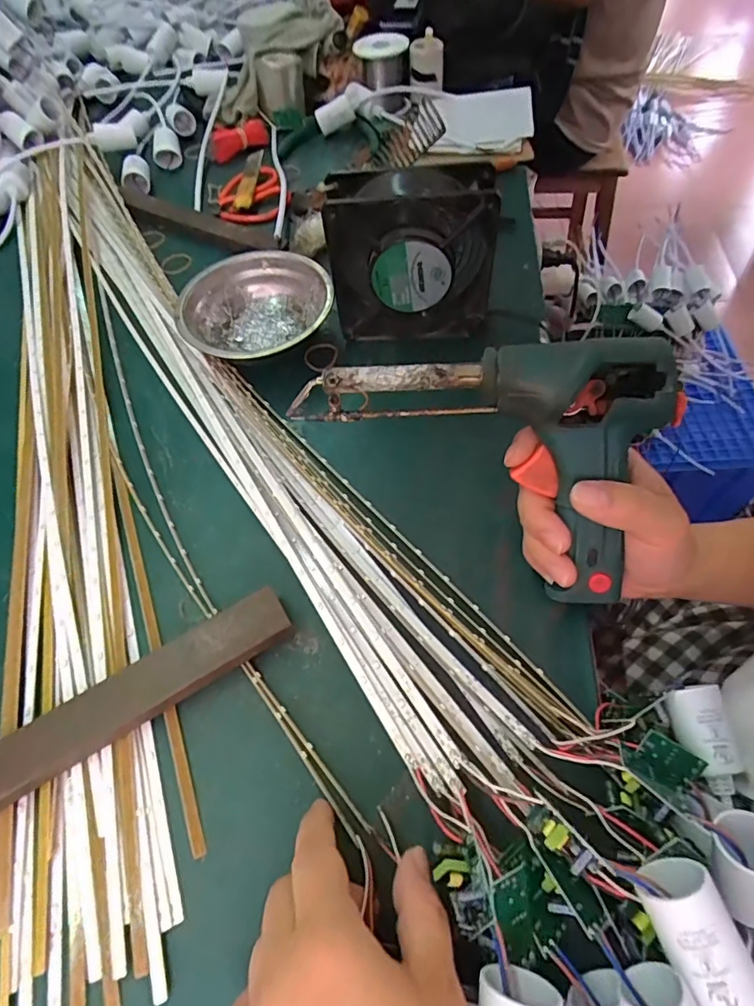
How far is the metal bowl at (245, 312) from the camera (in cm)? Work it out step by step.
Opposite edges: (175, 323), (333, 288)
True span ~ 13.7 cm
Span in pixels = sqrt((333 - 175)**2 + (323 - 288)**2) = 162 px
Focal length ~ 500 px
Distance from the camera = focal length * true span / span in pixels = 500 * 13.7 / 162 = 42.3 cm
